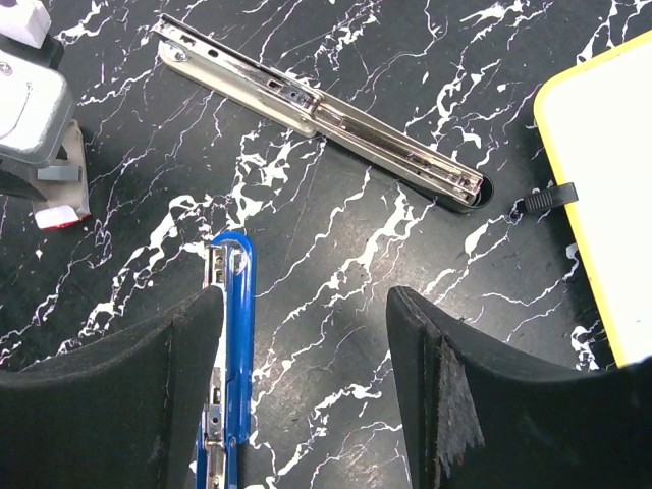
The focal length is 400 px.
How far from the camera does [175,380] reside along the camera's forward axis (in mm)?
99

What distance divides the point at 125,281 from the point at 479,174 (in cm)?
27.5

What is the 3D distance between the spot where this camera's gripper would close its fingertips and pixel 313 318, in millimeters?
153

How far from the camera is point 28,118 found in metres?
0.17

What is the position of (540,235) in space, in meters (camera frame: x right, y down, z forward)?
(0.157, -0.009, 0.294)

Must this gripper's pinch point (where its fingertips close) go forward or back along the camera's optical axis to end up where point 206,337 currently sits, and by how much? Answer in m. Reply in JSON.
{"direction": "back", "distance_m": 0.024}

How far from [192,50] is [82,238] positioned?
172 mm

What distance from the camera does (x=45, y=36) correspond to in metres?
0.18

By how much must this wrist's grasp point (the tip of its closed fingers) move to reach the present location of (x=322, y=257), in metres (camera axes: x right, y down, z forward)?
(0.005, -0.010, 0.154)

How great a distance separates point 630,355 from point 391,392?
0.15 meters

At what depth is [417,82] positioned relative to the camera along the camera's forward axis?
12.44 inches

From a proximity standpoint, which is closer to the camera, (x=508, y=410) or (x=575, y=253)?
(x=508, y=410)

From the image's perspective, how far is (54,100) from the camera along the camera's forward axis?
17.5cm

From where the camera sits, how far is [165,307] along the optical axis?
0.31 m

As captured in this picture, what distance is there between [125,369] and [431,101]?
30.1 centimetres

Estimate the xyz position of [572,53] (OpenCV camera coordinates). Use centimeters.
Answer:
(19.2, -15.2, 31.0)

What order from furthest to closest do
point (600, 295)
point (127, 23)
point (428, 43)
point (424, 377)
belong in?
1. point (127, 23)
2. point (428, 43)
3. point (600, 295)
4. point (424, 377)

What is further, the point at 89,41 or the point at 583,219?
the point at 89,41

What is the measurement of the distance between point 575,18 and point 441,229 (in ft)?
0.66

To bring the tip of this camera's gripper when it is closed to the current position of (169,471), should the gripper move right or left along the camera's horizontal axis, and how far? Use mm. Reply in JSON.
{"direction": "left", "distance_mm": 30}

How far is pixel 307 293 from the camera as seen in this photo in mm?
301

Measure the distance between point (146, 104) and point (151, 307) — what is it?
0.548 ft

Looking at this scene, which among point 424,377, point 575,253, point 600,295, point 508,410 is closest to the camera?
point 508,410

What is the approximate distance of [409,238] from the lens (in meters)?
0.30

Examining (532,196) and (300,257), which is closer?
(532,196)

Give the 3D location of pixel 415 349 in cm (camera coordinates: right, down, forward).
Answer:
(2.4, 2.8, 10.9)

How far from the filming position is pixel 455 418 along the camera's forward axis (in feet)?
0.26
